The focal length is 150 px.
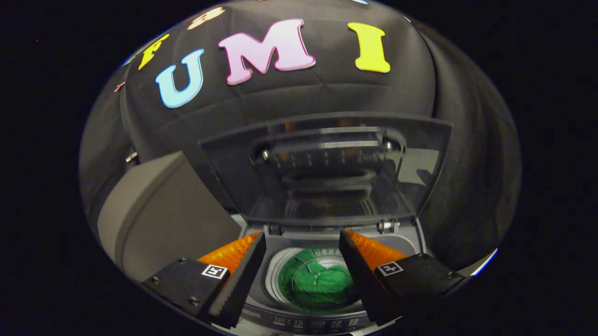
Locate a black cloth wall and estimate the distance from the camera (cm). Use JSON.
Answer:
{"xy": [299, 93], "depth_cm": 51.0}

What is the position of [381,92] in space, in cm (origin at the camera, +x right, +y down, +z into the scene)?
(32.0, -38.0, 47.4)

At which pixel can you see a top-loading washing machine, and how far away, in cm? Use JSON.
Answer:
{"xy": [402, 242], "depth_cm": 24.3}

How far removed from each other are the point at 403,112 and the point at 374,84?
198 mm

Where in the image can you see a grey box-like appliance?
(163,214)

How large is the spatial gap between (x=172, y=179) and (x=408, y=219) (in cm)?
44.2

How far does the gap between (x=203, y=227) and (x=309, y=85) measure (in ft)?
1.963

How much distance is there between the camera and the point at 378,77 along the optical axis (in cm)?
42.8

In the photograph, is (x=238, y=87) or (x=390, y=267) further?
(x=238, y=87)

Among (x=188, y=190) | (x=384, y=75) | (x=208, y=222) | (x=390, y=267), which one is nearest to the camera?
(x=390, y=267)

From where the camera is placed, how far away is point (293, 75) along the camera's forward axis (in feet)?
1.500

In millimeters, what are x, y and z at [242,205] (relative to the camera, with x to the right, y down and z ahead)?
(-119, 70, 283)

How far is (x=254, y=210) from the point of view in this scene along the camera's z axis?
288 millimetres

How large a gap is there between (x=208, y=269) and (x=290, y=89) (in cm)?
62.0

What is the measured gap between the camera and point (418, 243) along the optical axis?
0.707 ft

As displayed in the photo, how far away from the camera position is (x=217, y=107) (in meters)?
0.542

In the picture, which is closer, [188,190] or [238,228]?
[188,190]

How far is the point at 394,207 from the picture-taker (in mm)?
240

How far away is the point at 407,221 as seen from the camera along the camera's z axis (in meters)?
0.258

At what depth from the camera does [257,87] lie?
49.5cm
